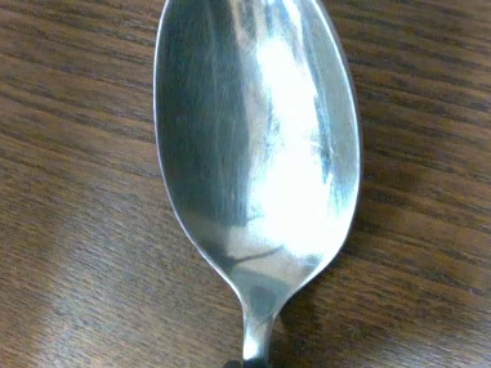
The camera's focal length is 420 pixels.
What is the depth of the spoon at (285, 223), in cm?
9.1
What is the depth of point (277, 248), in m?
0.088
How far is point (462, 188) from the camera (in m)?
0.083
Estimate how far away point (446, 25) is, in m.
0.080
